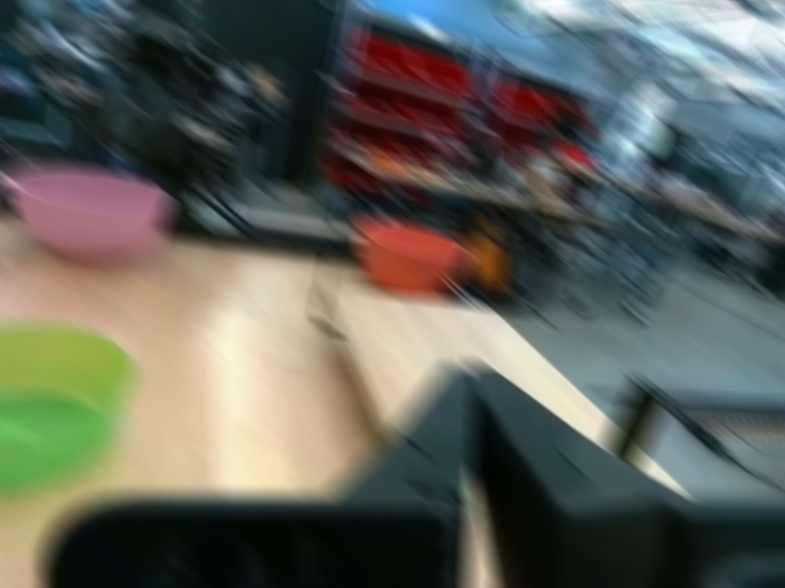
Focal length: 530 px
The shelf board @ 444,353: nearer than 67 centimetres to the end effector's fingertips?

Yes.

